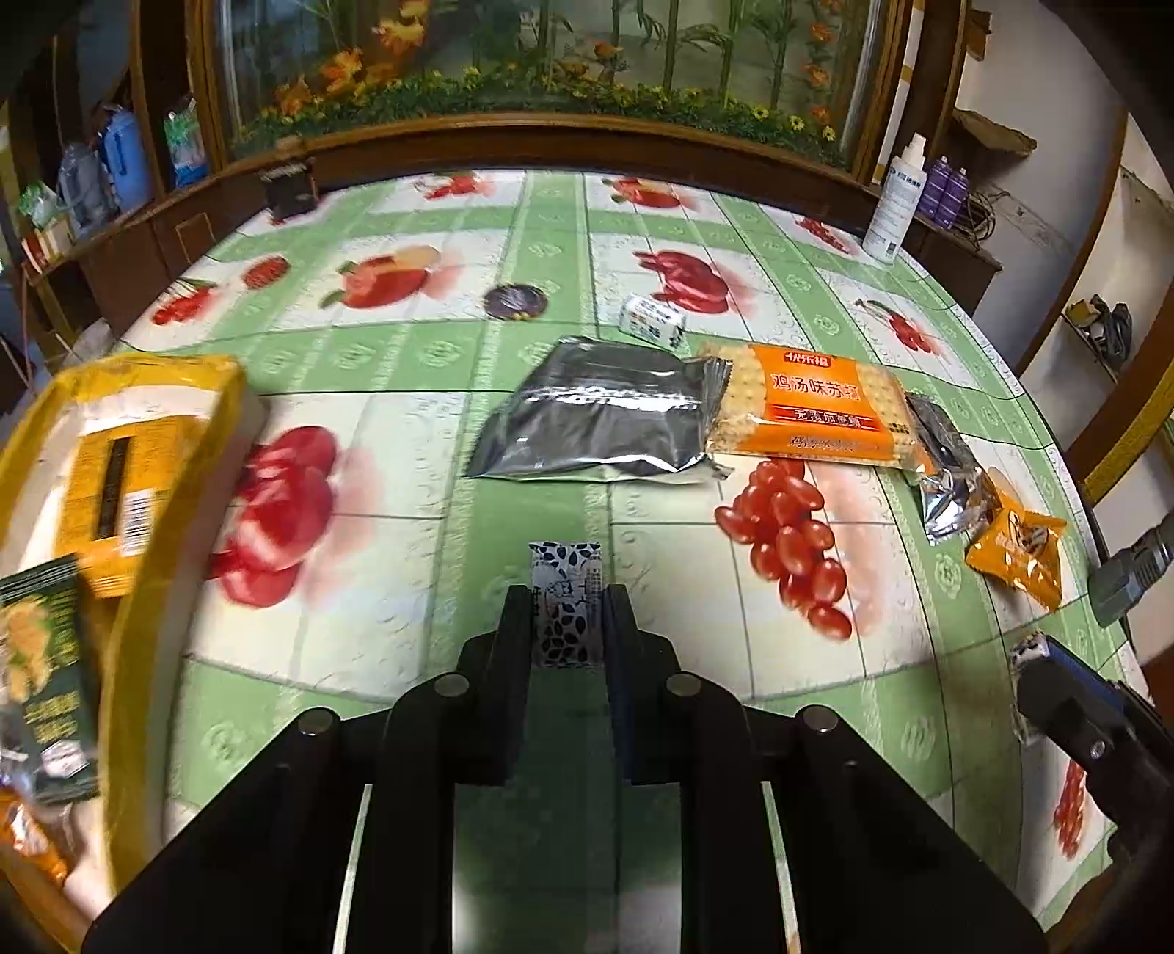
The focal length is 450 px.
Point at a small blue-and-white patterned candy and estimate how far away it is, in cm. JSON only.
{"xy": [566, 580], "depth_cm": 12.1}
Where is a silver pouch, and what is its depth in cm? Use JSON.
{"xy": [595, 412], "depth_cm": 16.5}
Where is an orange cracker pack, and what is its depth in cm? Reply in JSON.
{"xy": [811, 408], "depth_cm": 17.1}
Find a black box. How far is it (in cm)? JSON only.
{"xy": [290, 188], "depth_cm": 33.0}
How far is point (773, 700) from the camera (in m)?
0.125
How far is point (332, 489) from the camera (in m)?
0.164
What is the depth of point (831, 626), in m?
0.140
